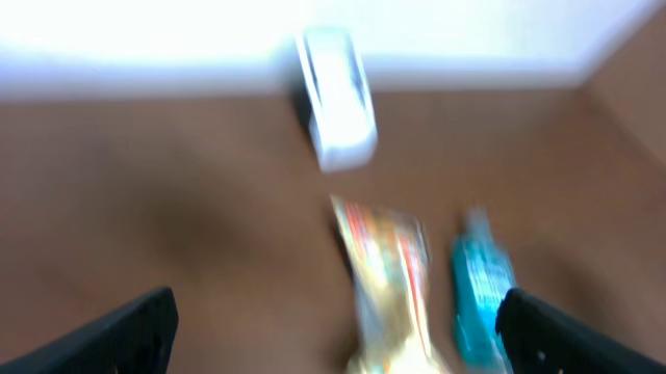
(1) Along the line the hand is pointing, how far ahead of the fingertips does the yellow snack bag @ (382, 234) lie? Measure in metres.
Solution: about 0.229 m
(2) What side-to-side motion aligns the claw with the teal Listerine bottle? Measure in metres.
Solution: 0.174 m right
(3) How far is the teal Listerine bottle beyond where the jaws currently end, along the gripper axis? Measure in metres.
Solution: about 0.237 m
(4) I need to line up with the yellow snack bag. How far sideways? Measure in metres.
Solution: 0.049 m right
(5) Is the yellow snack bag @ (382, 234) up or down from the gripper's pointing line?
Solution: down
